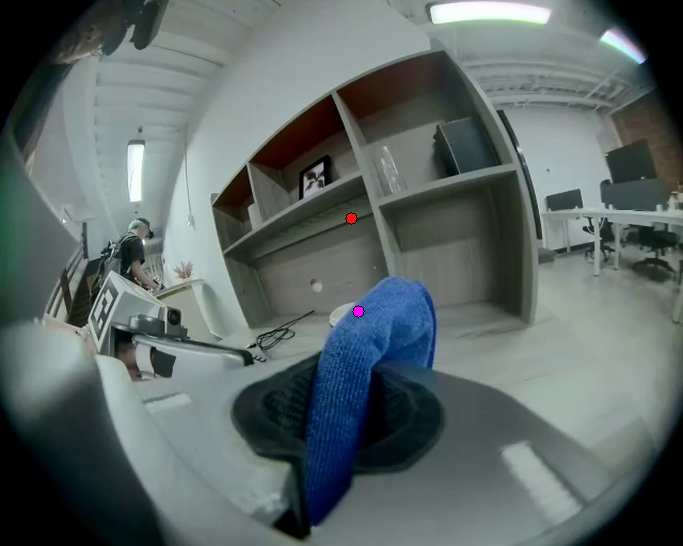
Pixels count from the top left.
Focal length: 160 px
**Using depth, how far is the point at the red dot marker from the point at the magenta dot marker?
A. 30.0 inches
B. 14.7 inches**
B

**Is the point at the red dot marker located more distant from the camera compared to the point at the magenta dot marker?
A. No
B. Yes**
B

